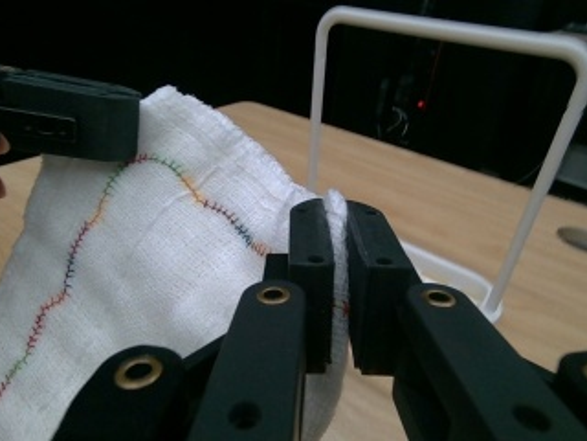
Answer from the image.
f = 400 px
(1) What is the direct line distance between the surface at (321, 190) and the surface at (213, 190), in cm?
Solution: about 34.1cm
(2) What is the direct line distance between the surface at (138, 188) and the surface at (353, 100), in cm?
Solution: about 157.2cm
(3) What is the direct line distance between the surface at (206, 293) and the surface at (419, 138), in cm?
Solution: about 207.3cm
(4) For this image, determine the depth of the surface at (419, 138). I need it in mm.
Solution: about 2020mm
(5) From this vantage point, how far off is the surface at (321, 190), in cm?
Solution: about 46.8cm
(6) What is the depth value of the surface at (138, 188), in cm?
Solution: about 14.0cm
